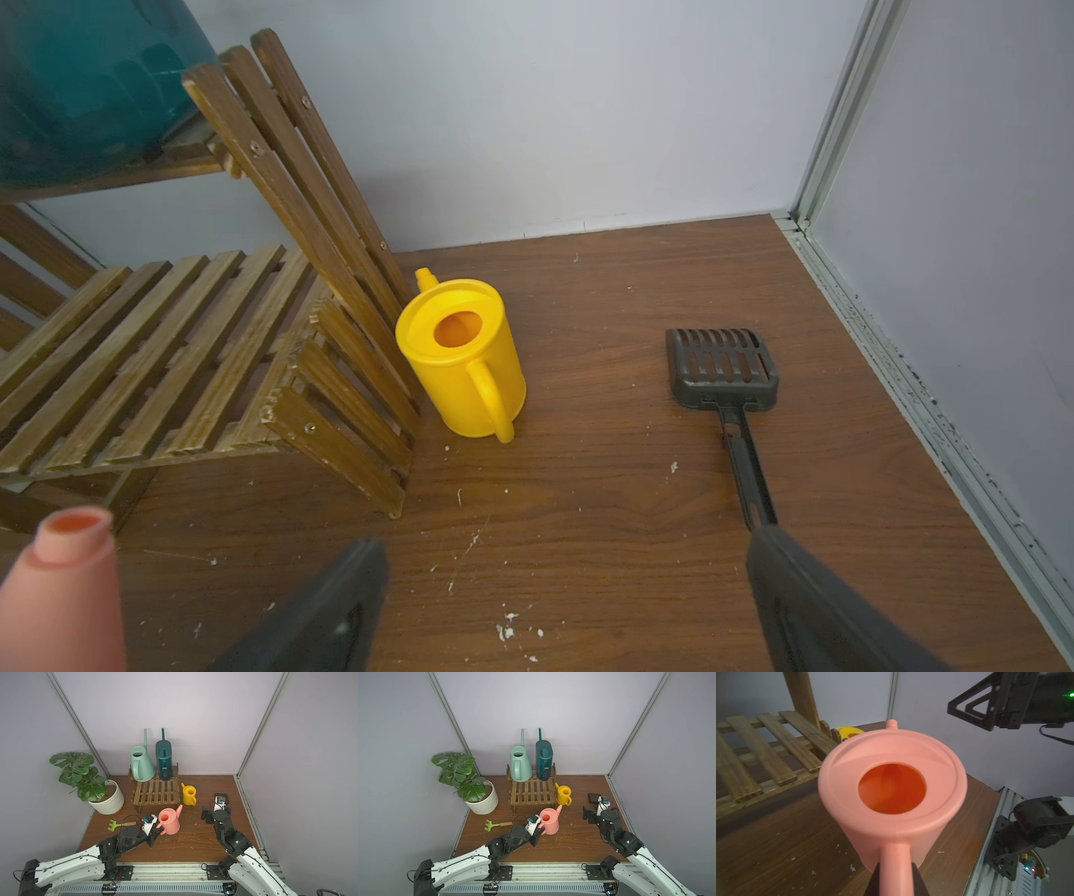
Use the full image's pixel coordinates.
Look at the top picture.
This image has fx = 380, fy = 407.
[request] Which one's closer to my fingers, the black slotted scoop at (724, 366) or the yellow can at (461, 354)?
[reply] yellow can
